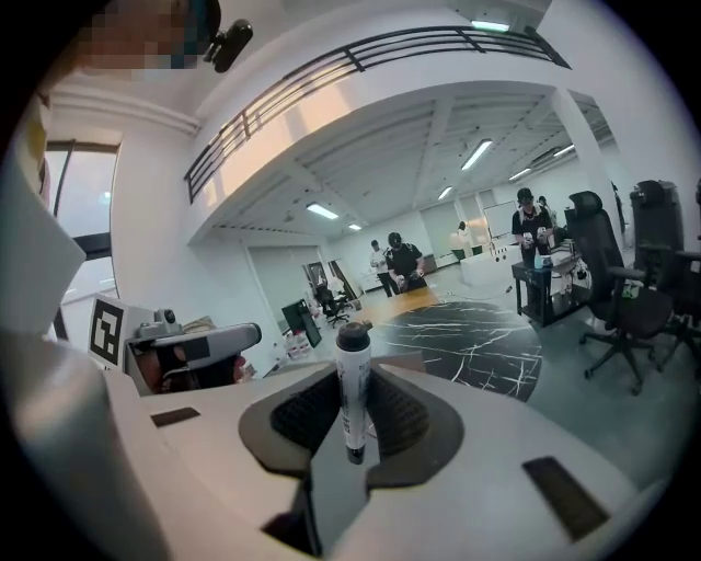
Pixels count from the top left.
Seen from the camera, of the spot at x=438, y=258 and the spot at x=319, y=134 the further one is the spot at x=438, y=258.
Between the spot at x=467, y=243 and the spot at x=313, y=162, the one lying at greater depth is the spot at x=467, y=243.
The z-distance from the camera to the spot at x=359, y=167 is 8 ft.
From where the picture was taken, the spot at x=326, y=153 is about 6 ft away.
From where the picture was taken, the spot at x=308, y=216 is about 13 ft away.
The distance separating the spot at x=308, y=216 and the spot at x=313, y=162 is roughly 6 ft.
